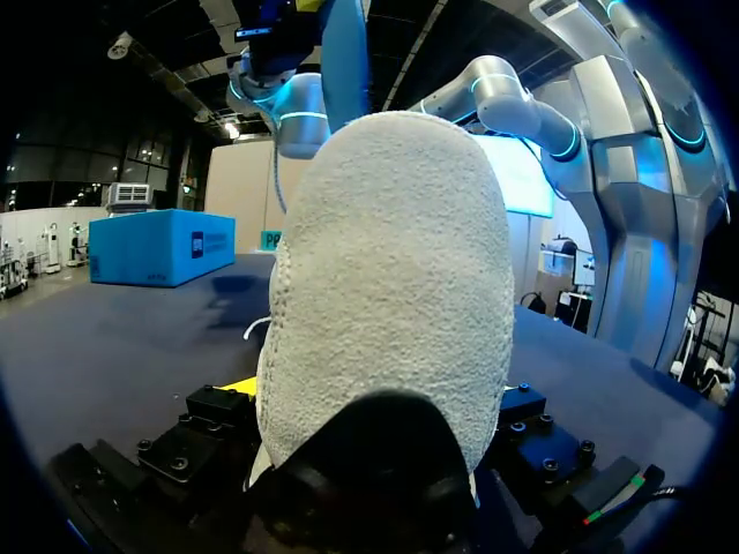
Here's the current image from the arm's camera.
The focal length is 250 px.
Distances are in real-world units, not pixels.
point-to-point distance pixel (200, 129)–pixel (328, 211) - 698.6 centimetres
pixel (448, 210) or pixel (530, 158) farther away - pixel (530, 158)
pixel (328, 211)-to-pixel (196, 184) depth gap - 440.7 centimetres
depth at pixel (200, 129) - 413.6 centimetres
camera distance pixel (192, 249) minus pixel (329, 345) - 34.8 centimetres
point-to-point distance pixel (448, 210)–pixel (196, 184) - 648.5 centimetres
3D dist pixel (530, 158) to pixel (192, 249) - 216.3 centimetres
